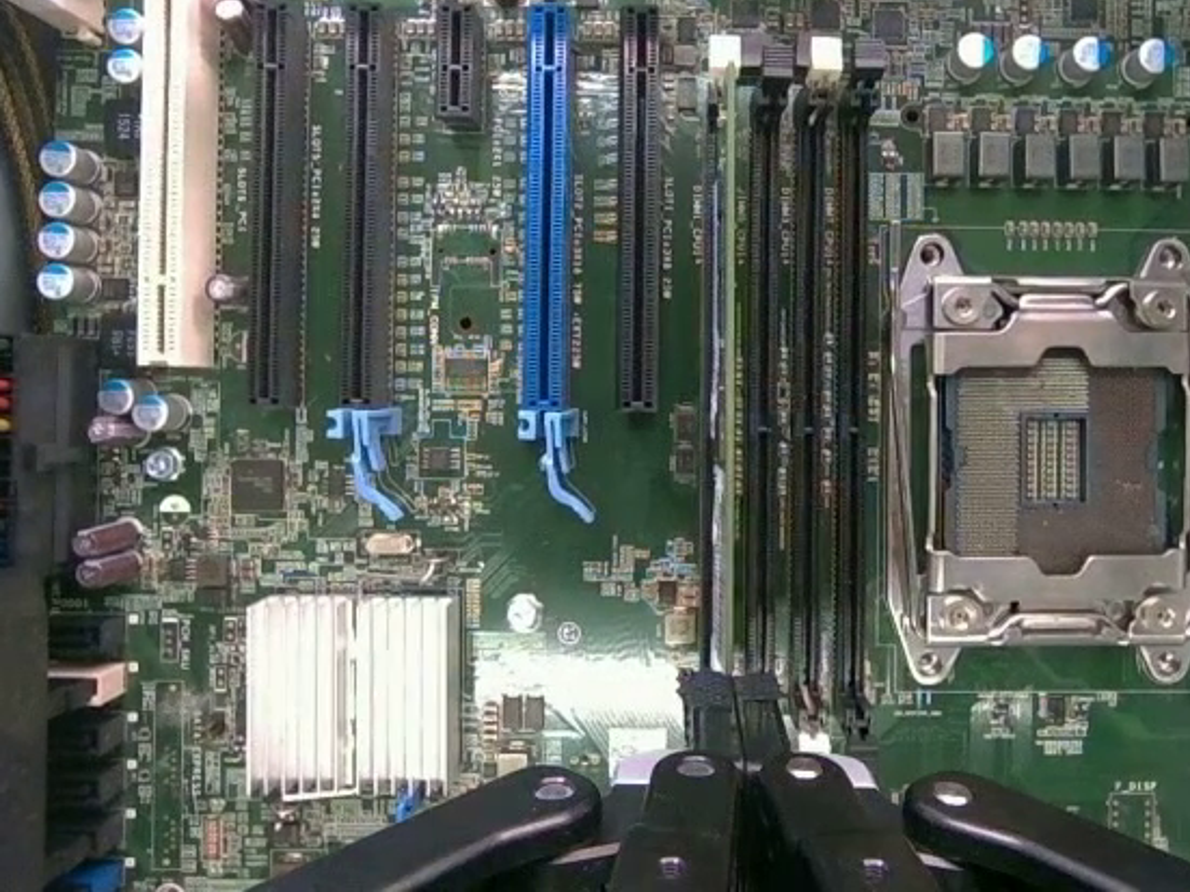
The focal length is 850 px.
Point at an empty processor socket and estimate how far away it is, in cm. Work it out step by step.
Location: (1057, 441)
Edges: (1065, 277), (1065, 644)
Span in pixels = 644 - 277 = 367 px
True span ≈ 8.3 cm
Distance = focal length × true span / span in pixels = 850 × 8.3 / 367 = 19.2 cm
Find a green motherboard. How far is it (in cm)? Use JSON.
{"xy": [478, 309], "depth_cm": 19.5}
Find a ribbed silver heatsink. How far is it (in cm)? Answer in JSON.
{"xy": [346, 690], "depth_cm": 18.5}
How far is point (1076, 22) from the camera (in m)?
0.198
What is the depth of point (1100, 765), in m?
0.196
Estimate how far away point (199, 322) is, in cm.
18.6
